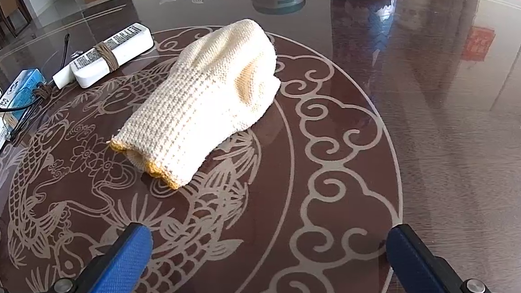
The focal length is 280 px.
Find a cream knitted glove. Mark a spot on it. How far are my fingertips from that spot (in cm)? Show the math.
Where the fingertips would meet: pixel (269, 222), depth: about 12.9 cm
Cream knitted glove: pixel (221, 84), depth: about 14.2 cm
Forward = object depth - fingertip depth = 14.2 - 12.9 = 1.3 cm
Right of the fingertips: about -2.5 cm
Down from the fingertips: about -6.8 cm
Distance = sqrt(forward^2 + right^2 + down^2) = sqrt(1.3^2 + (-2.5)^2 + (-6.8)^2) = 7.4 cm
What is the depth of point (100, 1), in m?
2.190
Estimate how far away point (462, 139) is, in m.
0.142
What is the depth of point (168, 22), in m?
0.280
